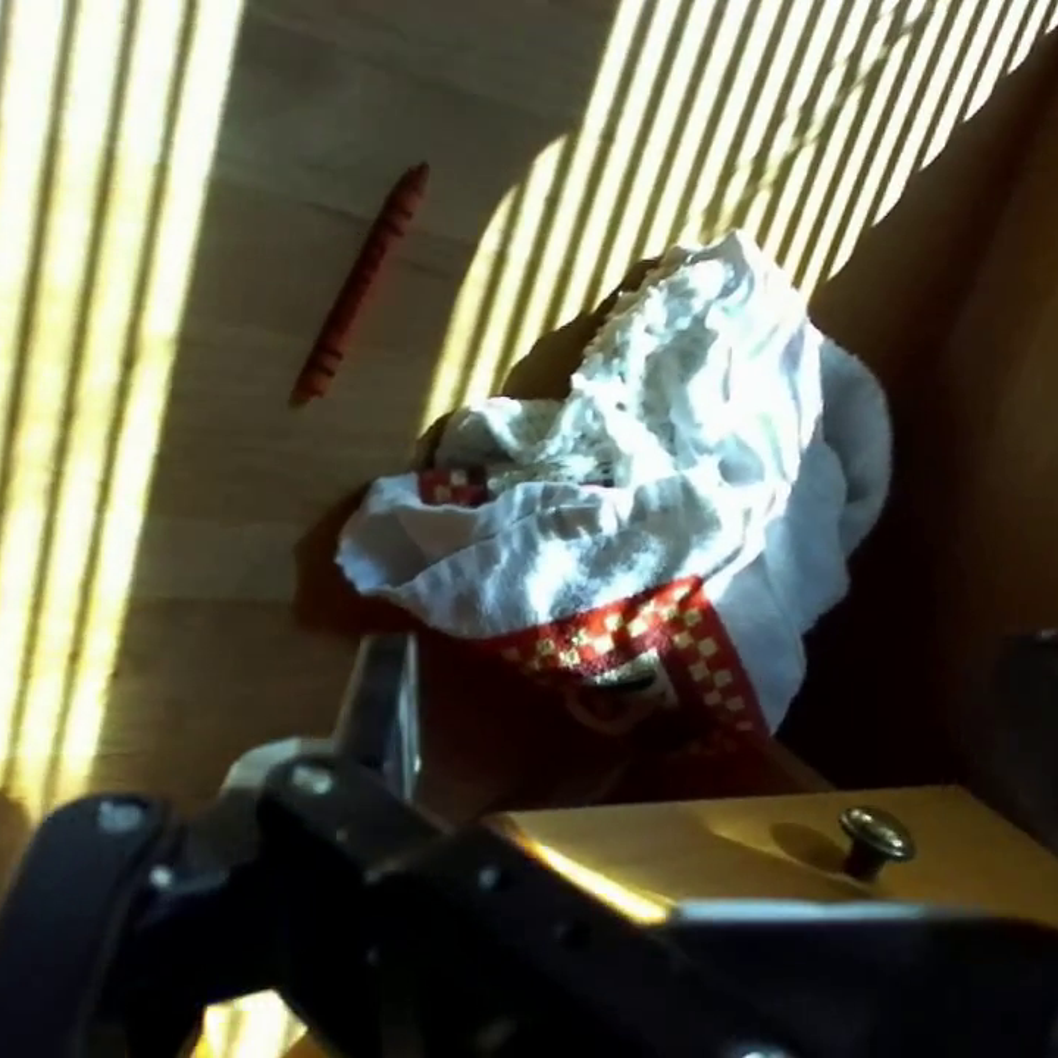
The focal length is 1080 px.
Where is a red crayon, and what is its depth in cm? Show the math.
Location: (406, 196)
Opposite edges: (301, 403), (420, 165)
Size in pixels = √((420 - 301)² + (403 - 165)²) = 266 px
Physical size ≈ 8.9 cm
Distance = focal length · physical size / size in pixels = 1080 · 8.9 / 266 = 36.1 cm
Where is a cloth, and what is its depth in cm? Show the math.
Location: (622, 534)
Opposite edges: (530, 678), (775, 266)
Size in pixels = √((775 - 530)² + (678 - 266)²) = 479 px
Physical size ≈ 18.2 cm
Distance = focal length · physical size / size in pixels = 1080 · 18.2 / 479 = 41.0 cm
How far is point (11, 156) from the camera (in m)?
0.300
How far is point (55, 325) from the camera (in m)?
0.324
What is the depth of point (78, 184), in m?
0.311
